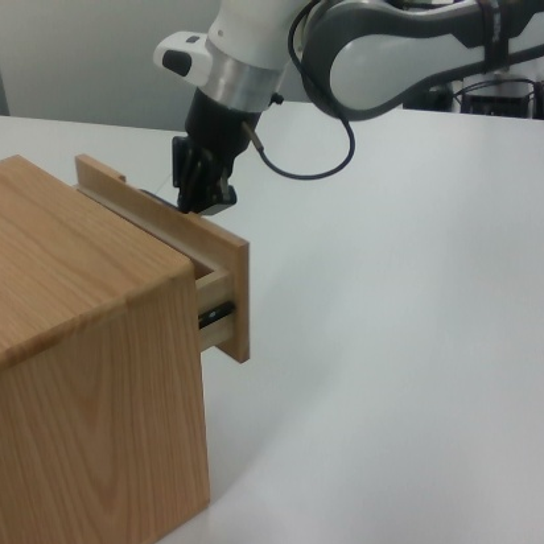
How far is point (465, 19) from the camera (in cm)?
68.5
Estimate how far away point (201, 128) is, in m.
0.844
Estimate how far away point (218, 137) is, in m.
0.843
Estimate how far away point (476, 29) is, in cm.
68.9
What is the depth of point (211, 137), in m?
0.845
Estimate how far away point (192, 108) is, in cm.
85.4
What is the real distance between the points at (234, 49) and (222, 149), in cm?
10.9
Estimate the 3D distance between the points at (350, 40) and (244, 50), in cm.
12.5
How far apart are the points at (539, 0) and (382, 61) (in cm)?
14.1
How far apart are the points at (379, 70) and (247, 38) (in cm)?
14.4
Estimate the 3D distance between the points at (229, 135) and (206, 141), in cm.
2.5
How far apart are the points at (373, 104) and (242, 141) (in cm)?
17.4
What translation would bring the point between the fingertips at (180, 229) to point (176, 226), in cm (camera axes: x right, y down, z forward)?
-0.5, -0.2, -1.4
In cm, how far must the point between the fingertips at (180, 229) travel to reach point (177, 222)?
1.8
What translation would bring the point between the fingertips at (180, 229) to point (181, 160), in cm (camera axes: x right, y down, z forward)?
0.2, -7.7, -2.5
